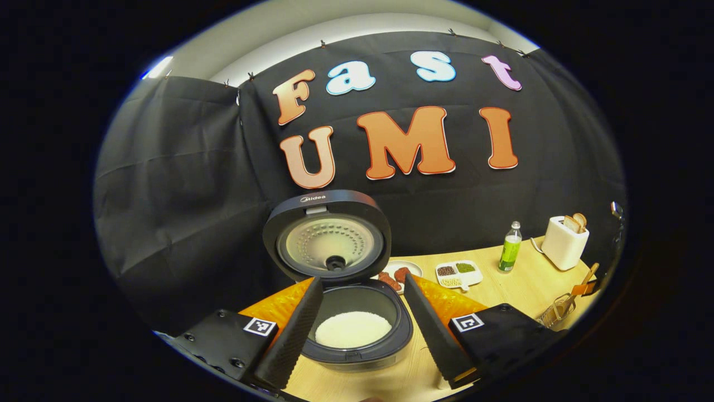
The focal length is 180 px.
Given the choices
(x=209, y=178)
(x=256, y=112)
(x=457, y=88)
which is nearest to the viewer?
(x=457, y=88)

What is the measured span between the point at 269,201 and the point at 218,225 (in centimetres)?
38.4

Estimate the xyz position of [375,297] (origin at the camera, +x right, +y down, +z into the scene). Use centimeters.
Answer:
(3.9, 23.5, 34.6)

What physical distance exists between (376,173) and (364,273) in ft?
1.496

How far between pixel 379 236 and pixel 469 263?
0.472 meters

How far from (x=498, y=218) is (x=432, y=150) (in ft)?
1.372

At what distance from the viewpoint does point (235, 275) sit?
0.649m

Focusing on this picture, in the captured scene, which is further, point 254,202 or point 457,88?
point 254,202

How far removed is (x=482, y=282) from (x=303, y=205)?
0.580 meters

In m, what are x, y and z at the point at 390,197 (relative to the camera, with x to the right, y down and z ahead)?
(0.131, -0.031, 0.705)

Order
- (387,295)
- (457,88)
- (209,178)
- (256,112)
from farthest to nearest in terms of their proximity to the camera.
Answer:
(256,112), (209,178), (457,88), (387,295)

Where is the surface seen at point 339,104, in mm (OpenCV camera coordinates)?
(-78, -491, 654)

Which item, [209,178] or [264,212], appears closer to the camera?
[209,178]

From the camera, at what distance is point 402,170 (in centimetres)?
65.3

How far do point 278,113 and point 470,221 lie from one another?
1102mm

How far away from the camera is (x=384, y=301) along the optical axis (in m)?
0.325

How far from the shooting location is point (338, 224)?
0.287 m

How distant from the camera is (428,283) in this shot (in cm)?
11.7

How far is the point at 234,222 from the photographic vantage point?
711mm

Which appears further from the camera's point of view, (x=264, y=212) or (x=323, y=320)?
(x=264, y=212)

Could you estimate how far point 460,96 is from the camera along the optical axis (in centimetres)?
48.2

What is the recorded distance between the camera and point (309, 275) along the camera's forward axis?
0.364 metres

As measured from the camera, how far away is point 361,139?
67.5cm
